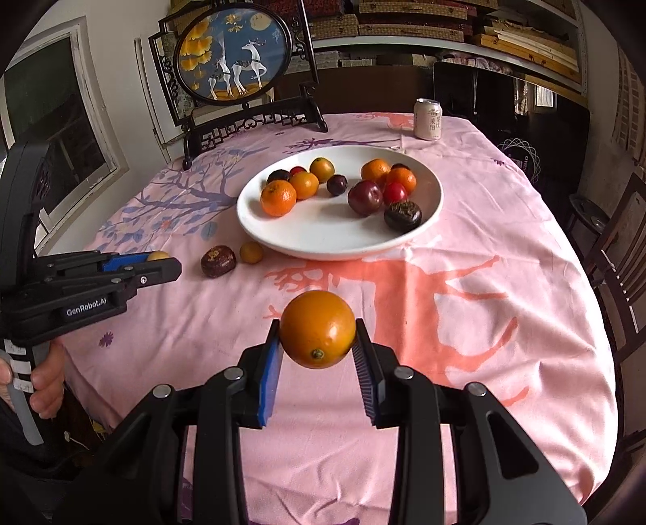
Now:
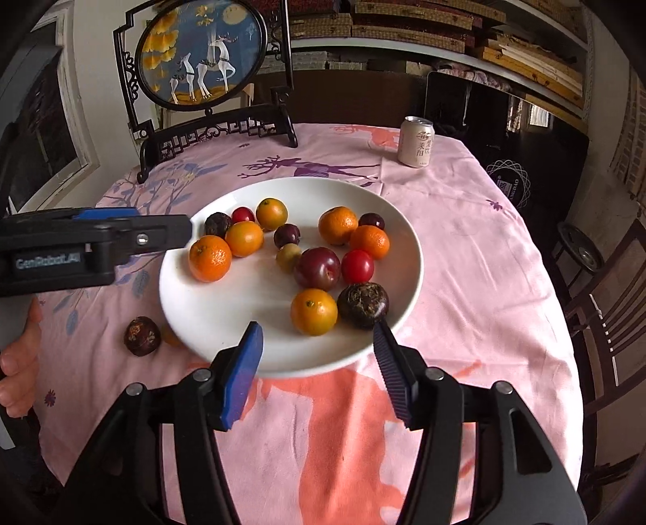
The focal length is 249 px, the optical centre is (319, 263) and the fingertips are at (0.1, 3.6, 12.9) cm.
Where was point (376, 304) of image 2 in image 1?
[413, 210]
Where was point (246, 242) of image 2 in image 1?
[306, 186]
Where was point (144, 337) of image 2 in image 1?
[224, 257]
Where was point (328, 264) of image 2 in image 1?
[374, 190]
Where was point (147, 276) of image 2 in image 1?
[215, 224]
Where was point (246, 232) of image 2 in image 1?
[306, 178]
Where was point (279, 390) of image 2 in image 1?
[347, 279]
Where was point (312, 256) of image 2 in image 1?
[361, 185]
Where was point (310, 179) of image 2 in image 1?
[348, 146]
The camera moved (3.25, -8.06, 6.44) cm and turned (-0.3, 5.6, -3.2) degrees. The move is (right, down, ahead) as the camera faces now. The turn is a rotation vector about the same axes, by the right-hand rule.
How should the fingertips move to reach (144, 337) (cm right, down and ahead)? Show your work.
Same point in image 1: (224, 257)
Lens distortion: too large to triangulate
Depth by eye ~ 17.6 cm
Right of the camera ~ -15.7 cm
Down from the camera ~ 6.6 cm
Offset = (right, down, depth) - fingertips = (-15.7, 6.6, 17.6) - (0.1, 3.6, 12.9) = (-15.8, 3.0, 4.7) cm
If I closed now, would that point be between the fingertips? no
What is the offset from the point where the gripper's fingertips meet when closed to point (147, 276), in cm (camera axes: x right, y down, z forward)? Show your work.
Same point in image 1: (215, 224)
Lens distortion: too large to triangulate
Depth by eye ~ 24.6 cm
Right of the camera ~ -20.6 cm
Down from the camera ~ 1.6 cm
Offset = (right, down, depth) - fingertips = (-20.6, 1.6, 24.6) - (0.1, 3.6, 12.9) = (-20.7, -2.0, 11.7) cm
If I closed now, would that point be between the fingertips? no
